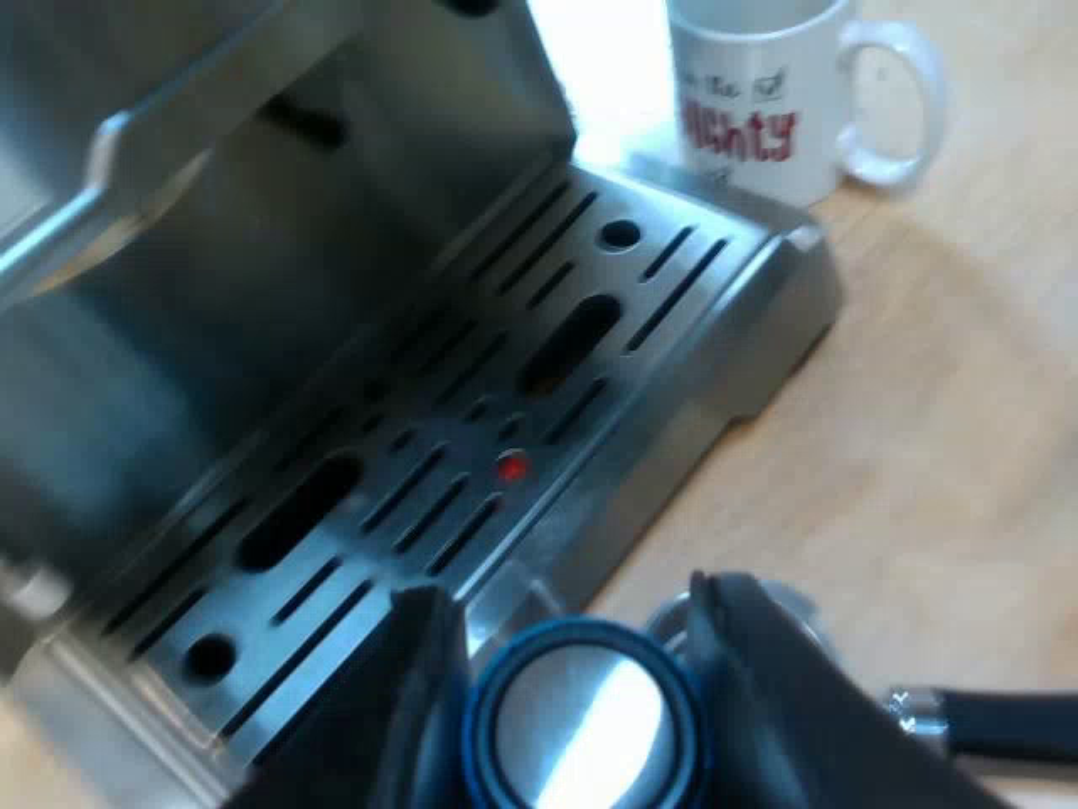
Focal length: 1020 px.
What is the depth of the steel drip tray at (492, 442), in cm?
36.1
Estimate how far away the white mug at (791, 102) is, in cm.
41.9
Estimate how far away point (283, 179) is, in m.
0.349
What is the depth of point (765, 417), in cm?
41.0
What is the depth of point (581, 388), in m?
0.363
